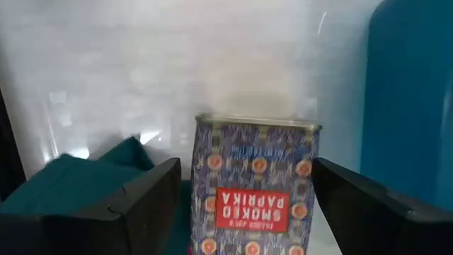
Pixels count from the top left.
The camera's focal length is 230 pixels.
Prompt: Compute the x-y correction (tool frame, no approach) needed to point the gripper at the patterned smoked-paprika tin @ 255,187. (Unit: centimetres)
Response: right by 0.3 centimeters, then down by 0.8 centimeters

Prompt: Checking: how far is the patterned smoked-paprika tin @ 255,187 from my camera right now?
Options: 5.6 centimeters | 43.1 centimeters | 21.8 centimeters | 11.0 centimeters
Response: 11.0 centimeters

